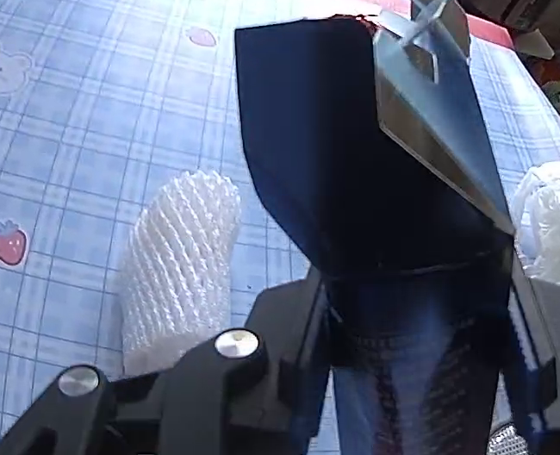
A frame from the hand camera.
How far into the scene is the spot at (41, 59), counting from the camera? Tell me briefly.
The range from the camera to the spot at (41, 59) is 15.0 inches.

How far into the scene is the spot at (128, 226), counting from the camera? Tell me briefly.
The range from the camera to the spot at (128, 226) is 13.3 inches.

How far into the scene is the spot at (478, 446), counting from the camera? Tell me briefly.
The range from the camera to the spot at (478, 446) is 4.1 inches.

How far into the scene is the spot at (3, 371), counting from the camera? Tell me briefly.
The range from the camera to the spot at (3, 371) is 10.4 inches.

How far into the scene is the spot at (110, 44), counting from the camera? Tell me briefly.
The range from the camera to the spot at (110, 44) is 16.2 inches.

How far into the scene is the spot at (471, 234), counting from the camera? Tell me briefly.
The range from the camera to the spot at (471, 234) is 3.2 inches.

